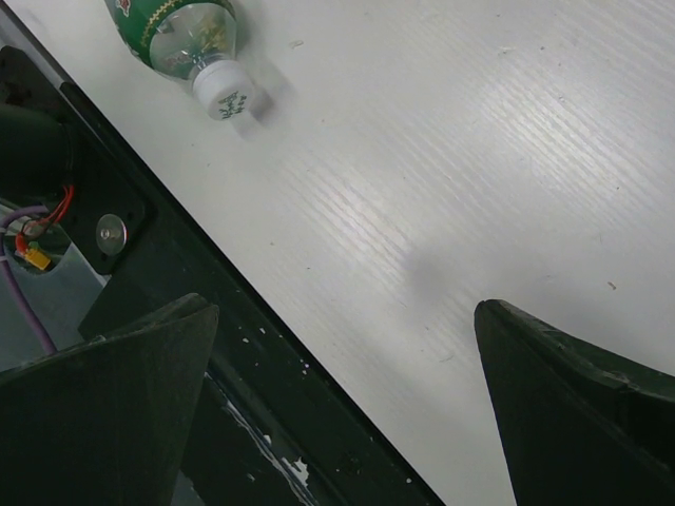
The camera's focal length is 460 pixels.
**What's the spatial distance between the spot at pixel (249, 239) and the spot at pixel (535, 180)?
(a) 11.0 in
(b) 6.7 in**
(b)

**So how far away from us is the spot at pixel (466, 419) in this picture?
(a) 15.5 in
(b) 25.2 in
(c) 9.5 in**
(c)

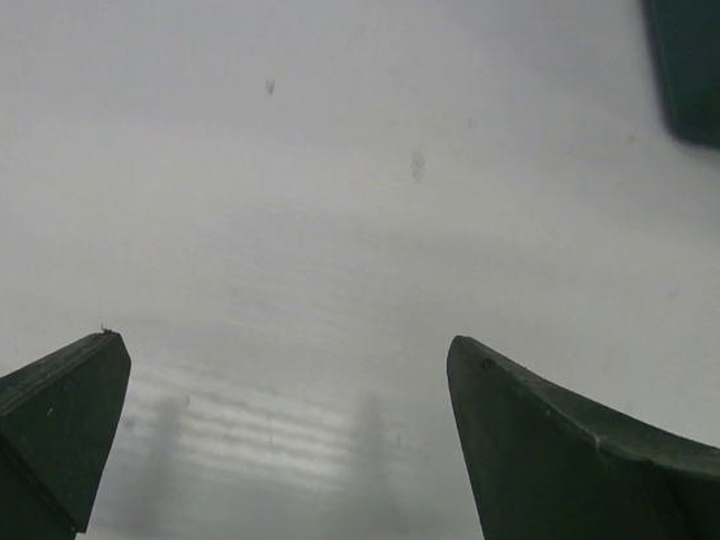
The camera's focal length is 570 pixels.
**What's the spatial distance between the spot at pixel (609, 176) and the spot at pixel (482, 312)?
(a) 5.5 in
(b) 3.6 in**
(b)

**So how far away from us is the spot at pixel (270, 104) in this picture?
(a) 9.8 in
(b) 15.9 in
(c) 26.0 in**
(a)

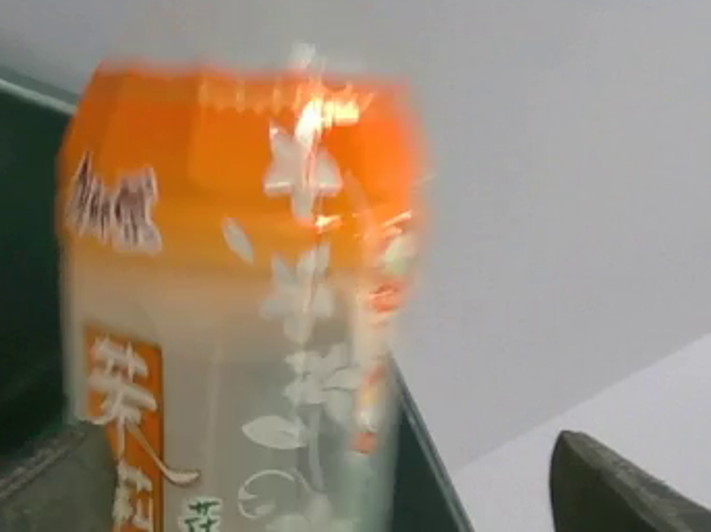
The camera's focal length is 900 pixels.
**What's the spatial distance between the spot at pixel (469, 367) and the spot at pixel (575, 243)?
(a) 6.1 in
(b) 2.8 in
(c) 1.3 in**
(a)

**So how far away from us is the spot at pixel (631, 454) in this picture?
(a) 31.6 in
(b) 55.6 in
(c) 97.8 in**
(a)

